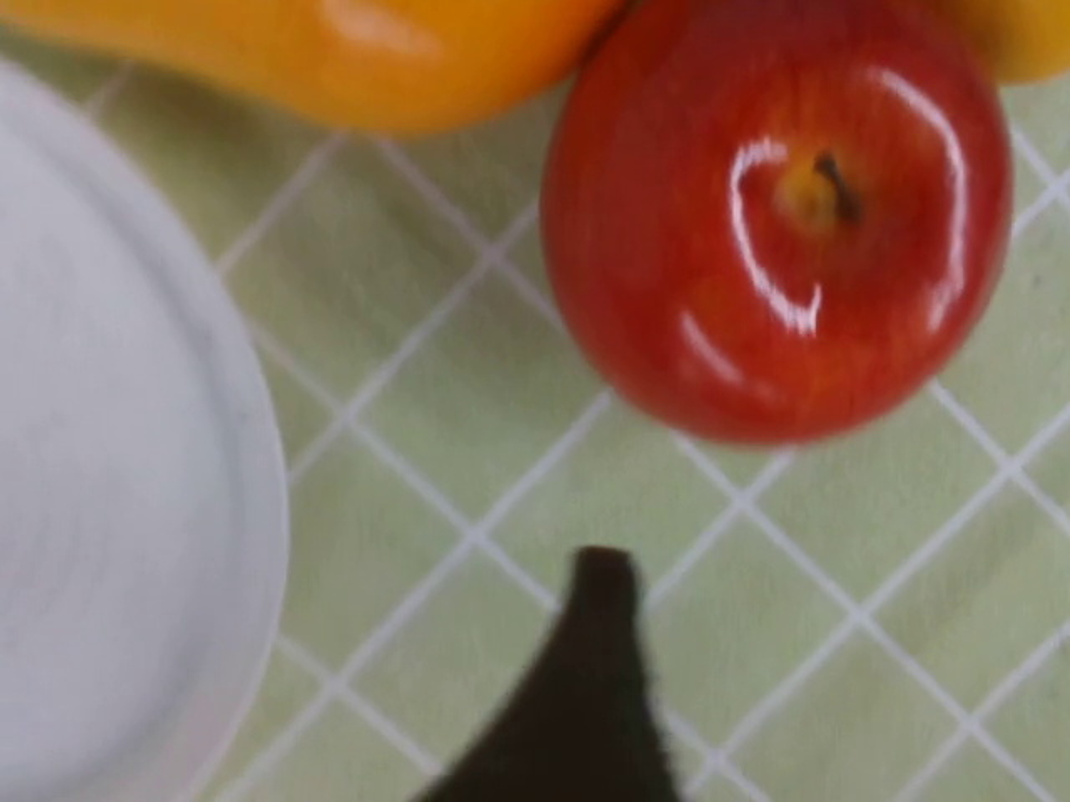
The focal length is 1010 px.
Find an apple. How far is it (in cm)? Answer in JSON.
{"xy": [778, 176], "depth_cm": 17.5}
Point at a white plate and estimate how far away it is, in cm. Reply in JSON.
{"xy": [146, 527], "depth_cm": 23.0}
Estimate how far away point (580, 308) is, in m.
0.192
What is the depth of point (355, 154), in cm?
21.7
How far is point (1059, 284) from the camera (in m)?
0.225
